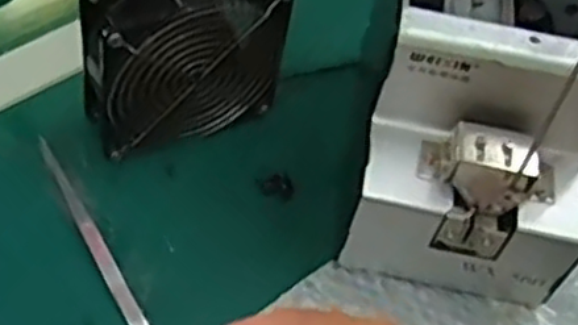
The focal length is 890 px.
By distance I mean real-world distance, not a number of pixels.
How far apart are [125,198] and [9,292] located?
0.09 meters

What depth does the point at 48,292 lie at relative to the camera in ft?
1.63

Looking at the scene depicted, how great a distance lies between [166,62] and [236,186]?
0.325 ft

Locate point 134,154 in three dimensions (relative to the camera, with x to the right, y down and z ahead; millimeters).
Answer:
(-97, -5, 553)

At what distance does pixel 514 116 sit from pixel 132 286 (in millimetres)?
232

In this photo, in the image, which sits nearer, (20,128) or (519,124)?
(519,124)

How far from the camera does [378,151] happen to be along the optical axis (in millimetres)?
487

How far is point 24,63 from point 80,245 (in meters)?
0.16

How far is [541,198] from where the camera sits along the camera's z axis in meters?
0.49

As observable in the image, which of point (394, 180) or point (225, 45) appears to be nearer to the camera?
point (394, 180)

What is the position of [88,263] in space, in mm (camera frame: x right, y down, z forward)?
(-115, 58, 505)

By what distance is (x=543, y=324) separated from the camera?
53.4cm

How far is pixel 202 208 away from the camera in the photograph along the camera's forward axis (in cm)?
54.9

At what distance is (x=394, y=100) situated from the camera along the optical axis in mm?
489

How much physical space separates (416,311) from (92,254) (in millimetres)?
190

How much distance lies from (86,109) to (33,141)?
0.04 metres

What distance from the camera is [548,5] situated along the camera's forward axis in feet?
1.75

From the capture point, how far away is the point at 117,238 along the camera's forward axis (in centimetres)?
52.3

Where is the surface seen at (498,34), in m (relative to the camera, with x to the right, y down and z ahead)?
(0.107, -0.066, 0.463)

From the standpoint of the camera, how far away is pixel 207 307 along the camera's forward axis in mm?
503

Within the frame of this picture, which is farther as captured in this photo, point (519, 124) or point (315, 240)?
point (315, 240)
